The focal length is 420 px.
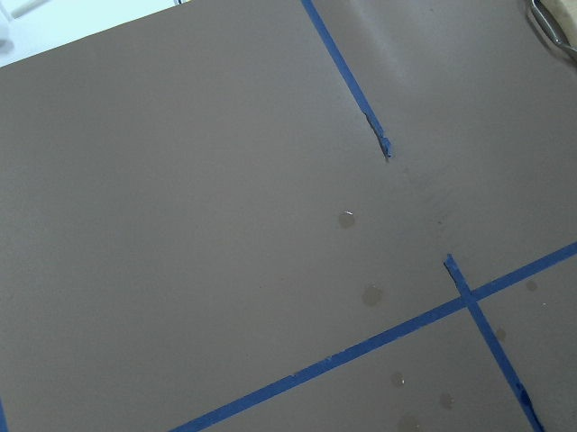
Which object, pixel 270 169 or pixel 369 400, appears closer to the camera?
pixel 369 400

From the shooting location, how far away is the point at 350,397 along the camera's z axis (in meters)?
0.349

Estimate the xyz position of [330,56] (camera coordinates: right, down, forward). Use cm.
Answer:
(4.3, -17.0, 43.9)

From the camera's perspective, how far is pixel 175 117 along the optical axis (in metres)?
0.420

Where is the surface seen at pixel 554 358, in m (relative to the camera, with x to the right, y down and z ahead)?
(0.227, 0.120, 0.357)

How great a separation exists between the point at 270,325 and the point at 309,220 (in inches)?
4.00

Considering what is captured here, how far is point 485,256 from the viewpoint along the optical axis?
38.1 centimetres

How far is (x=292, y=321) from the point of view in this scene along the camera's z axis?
36.6 centimetres

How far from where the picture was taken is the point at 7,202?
39.6cm

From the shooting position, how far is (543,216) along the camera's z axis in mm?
391

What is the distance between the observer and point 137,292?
0.373 meters

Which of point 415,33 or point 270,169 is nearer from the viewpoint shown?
point 270,169

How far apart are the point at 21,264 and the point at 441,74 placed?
447 mm

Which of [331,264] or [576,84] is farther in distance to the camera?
[576,84]

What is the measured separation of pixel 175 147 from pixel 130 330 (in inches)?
6.95

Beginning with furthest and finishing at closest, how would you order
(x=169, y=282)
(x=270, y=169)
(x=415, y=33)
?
(x=415, y=33) → (x=270, y=169) → (x=169, y=282)

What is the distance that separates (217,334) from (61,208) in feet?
0.625

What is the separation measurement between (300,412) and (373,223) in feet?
0.577

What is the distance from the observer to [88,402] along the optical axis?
0.348 m

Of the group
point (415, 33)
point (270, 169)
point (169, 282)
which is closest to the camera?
point (169, 282)

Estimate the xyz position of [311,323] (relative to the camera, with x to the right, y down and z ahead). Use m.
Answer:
(0.020, 0.092, 0.366)

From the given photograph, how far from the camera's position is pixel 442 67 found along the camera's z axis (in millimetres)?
435

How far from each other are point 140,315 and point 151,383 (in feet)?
0.191
